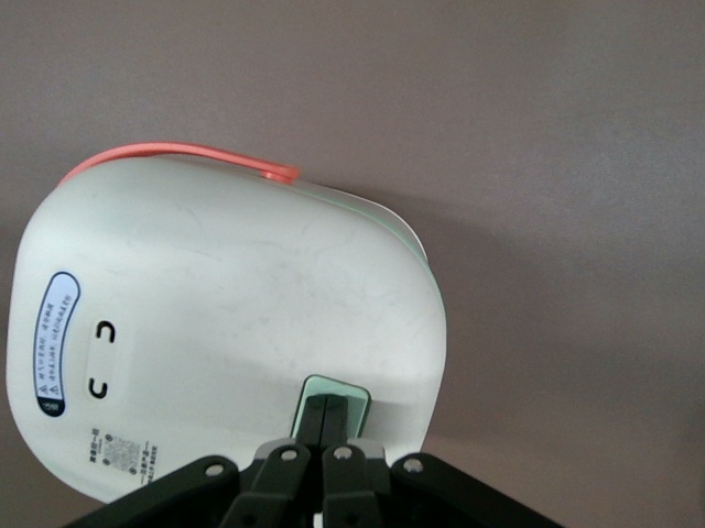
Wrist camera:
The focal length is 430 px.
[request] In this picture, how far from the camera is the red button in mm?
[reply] Can't see any red button
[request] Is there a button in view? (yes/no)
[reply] Yes
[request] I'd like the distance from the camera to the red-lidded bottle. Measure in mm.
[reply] No red-lidded bottle in view
